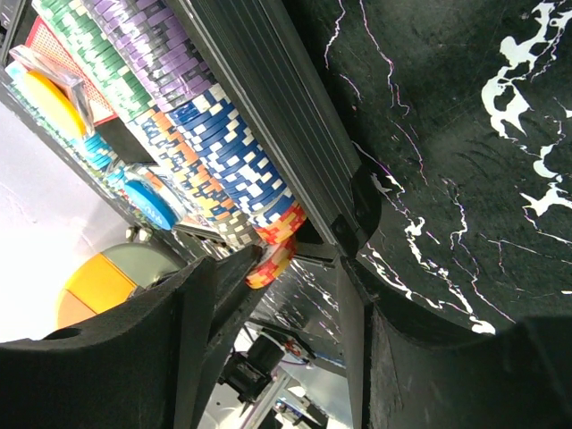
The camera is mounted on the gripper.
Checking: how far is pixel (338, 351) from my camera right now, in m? It's roughly 0.569 m from the lens.
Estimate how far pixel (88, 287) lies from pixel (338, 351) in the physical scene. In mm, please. Around 445 mm, point to point.
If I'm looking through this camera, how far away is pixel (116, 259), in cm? 70.6 cm.
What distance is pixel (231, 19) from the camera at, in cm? It's roughly 15.3 cm from the lens.
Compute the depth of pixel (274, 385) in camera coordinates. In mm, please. Pixel (274, 385) sits about 1013 mm away.
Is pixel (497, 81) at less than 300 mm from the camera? Yes
